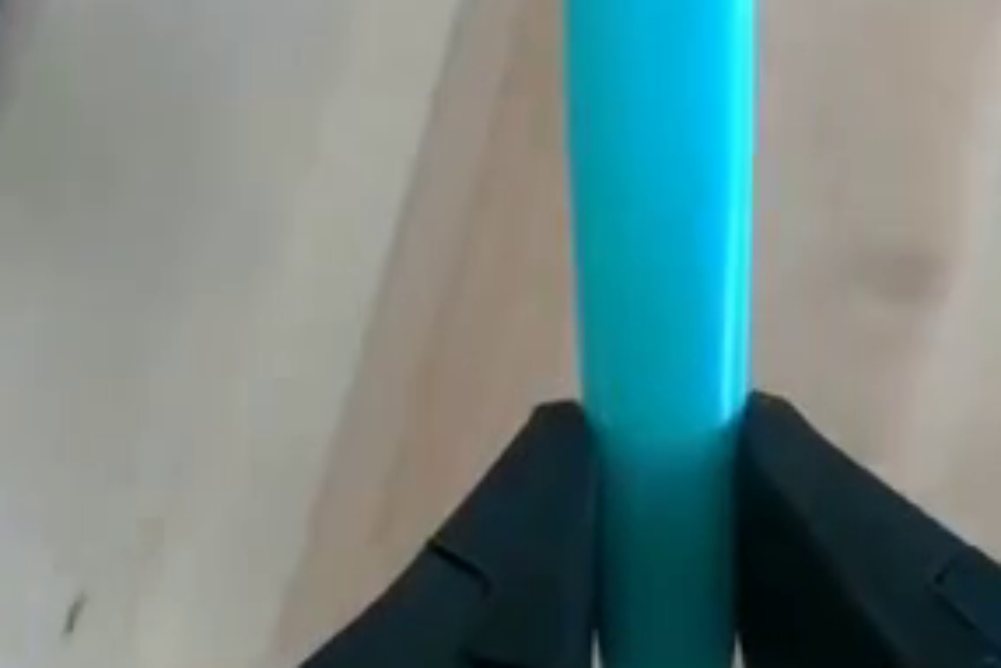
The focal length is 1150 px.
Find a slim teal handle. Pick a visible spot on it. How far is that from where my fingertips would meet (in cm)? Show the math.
Where the fingertips would meet: at (689, 469), depth ≈ 10.9 cm
Slim teal handle: at (659, 68), depth ≈ 8.1 cm
Forward = object depth - fingertip depth = 8.1 - 10.9 = -2.8 cm
Right of the fingertips ≈ -0.5 cm
Down from the fingertips ≈ -3.3 cm
Straight-line distance = √(forward² + right² + down²) = √((-2.8)² + (-0.5)² + (-3.3)²) = 4.4 cm
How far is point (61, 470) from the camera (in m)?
0.153
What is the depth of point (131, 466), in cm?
15.3
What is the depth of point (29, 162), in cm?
15.8
